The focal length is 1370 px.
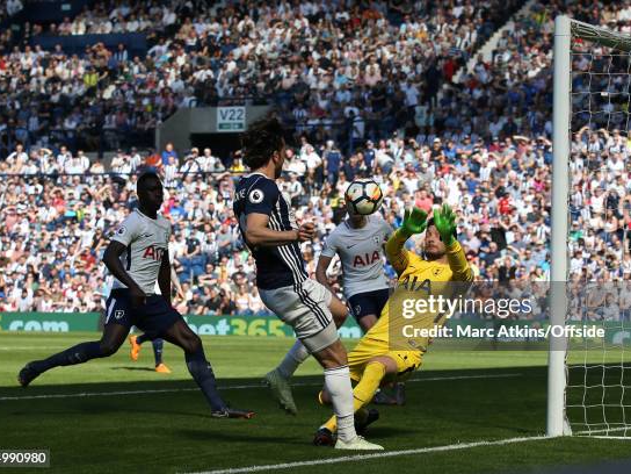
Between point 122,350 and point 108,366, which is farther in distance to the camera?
point 122,350

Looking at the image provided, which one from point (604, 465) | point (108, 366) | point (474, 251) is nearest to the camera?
point (604, 465)

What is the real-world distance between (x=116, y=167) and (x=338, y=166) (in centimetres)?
747

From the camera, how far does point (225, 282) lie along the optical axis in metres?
35.2

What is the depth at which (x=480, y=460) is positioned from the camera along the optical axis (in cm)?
931

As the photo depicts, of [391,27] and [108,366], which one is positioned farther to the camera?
[391,27]

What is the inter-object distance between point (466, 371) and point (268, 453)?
438 inches

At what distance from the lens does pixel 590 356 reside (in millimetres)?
24046

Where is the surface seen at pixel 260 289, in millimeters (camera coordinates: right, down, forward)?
(-391, 375, 9706)

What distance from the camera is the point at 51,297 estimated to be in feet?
125

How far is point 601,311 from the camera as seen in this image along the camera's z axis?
77.7 feet

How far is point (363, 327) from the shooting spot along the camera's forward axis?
47.7ft

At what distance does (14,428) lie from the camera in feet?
37.6

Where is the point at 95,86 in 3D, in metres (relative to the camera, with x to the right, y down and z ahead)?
(-7.45, -5.09, 46.33)

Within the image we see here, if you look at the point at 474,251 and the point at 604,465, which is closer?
the point at 604,465

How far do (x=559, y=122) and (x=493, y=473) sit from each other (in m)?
3.40

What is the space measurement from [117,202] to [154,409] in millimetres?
26526

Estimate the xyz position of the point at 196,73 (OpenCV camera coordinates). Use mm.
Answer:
(-3844, -5269, 44183)

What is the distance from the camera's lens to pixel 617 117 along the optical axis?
88.3 feet

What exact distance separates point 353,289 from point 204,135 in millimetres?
29535

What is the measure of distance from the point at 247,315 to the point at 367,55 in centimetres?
988

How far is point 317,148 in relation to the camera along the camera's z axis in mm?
39188

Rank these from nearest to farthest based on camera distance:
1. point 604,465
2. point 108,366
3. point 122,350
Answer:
point 604,465
point 108,366
point 122,350
